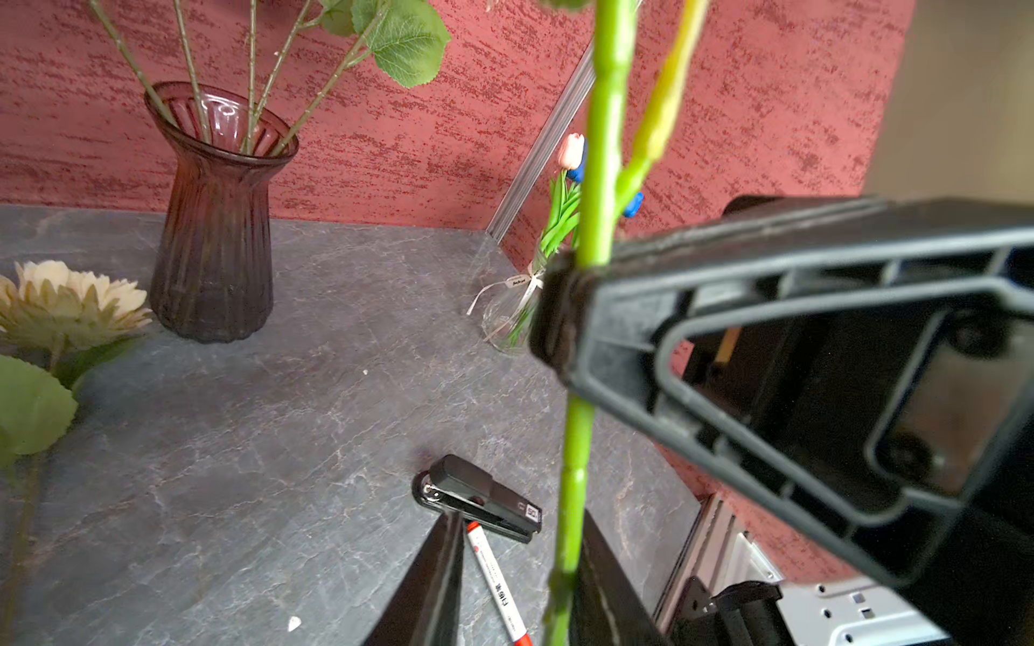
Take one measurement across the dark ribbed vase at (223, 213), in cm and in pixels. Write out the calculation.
True size: about 22.2 cm
Edges: (221, 90), (226, 341)
Size in the image = sqrt((226 - 221)^2 + (341 - 90)^2) = 251 px
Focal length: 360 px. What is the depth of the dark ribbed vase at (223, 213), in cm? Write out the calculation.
Distance = focal length * true size / size in the image = 360 * 22.2 / 251 = 31.8 cm
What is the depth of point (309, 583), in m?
0.305
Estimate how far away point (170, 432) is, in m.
0.319
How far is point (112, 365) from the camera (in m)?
0.327
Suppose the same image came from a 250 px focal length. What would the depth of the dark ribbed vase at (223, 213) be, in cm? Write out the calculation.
Distance = focal length * true size / size in the image = 250 * 22.2 / 251 = 22.1 cm
